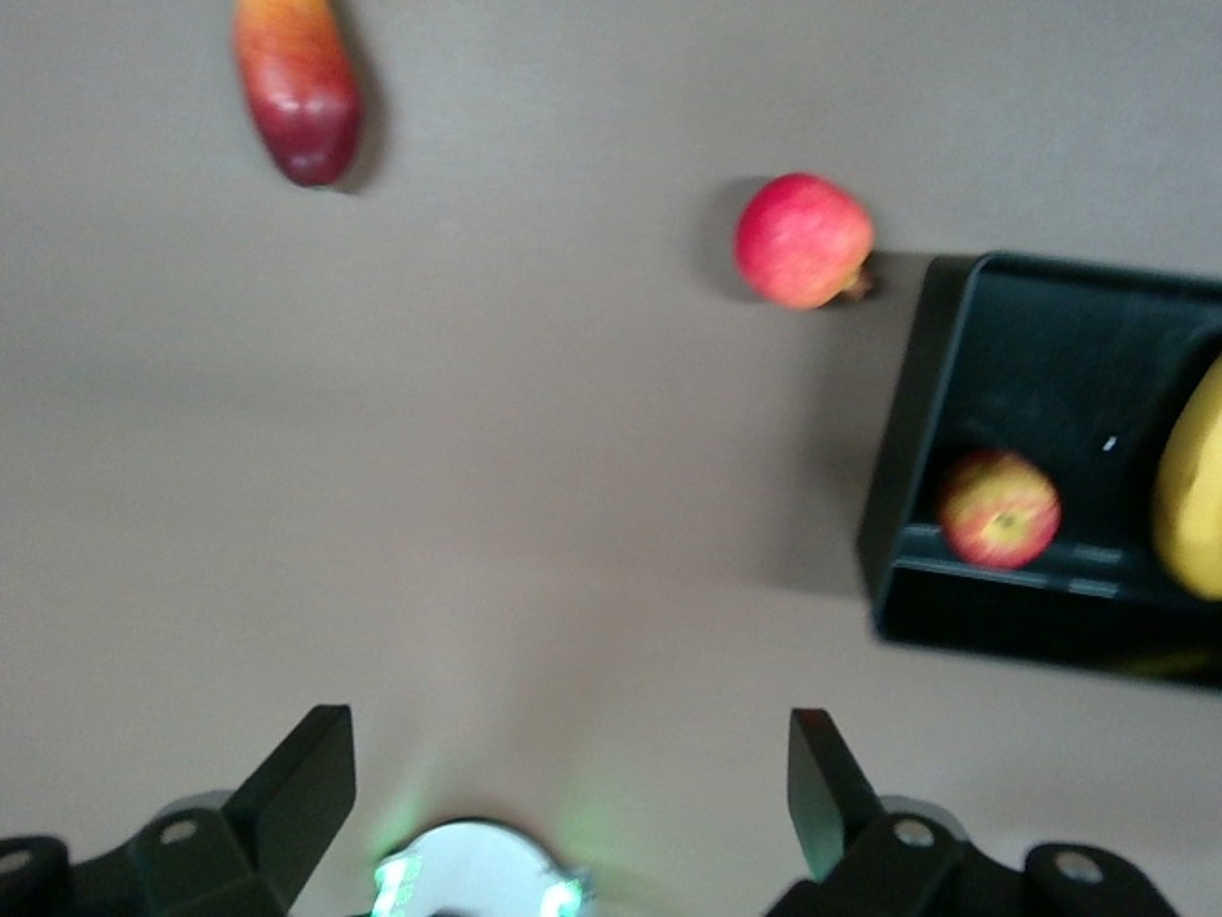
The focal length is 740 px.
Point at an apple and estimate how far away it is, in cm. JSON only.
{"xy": [997, 507], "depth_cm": 45.8}
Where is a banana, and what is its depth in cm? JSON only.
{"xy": [1192, 488], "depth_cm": 46.9}
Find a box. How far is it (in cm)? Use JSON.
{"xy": [898, 480], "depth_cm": 45.4}
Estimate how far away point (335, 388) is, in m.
0.545
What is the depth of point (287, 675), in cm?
64.5
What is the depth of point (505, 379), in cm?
53.0
